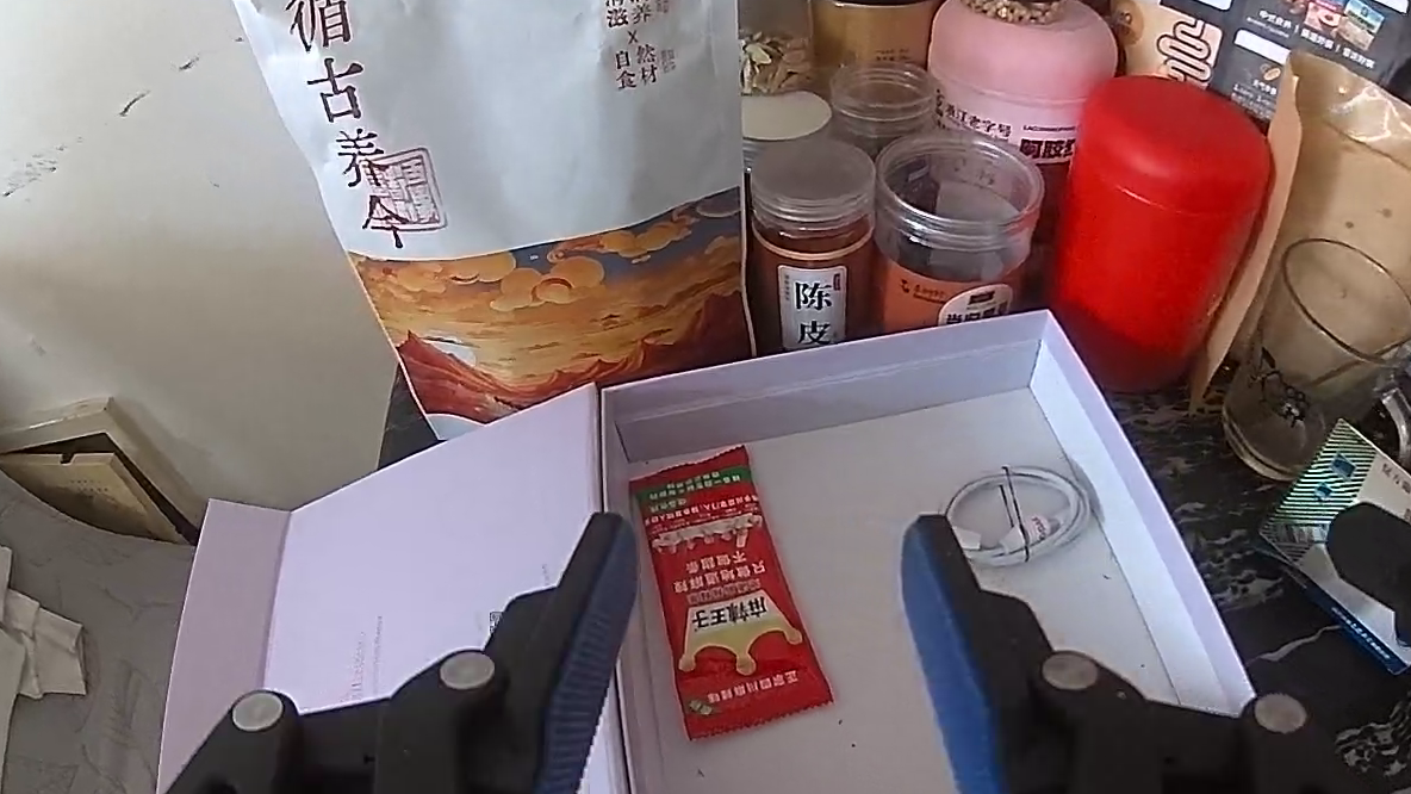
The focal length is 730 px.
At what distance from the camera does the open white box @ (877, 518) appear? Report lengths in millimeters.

334 mm

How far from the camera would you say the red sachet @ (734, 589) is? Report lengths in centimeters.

30.2 cm

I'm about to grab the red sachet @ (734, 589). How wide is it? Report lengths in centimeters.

5.6 cm

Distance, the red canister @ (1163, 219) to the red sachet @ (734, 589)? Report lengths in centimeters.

25.5 cm

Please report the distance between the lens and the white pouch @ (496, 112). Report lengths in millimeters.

251 mm

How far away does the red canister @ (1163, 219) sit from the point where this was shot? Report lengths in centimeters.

30.0 cm

